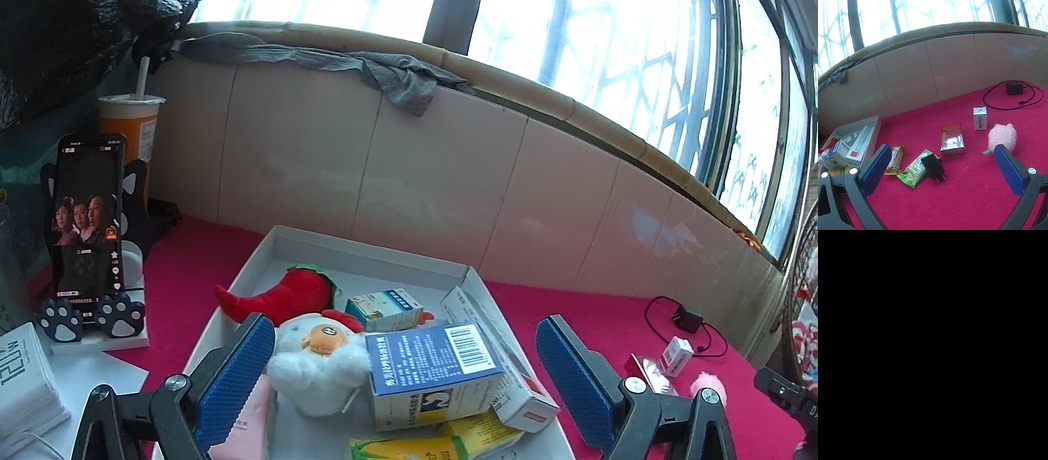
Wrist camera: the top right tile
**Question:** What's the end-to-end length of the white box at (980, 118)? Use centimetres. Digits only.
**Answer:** 5.9

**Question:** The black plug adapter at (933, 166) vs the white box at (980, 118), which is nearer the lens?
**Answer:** black plug adapter

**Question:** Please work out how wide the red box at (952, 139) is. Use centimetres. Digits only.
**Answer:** 4.9

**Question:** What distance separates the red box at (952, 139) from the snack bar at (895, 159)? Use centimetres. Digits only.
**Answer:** 13.5

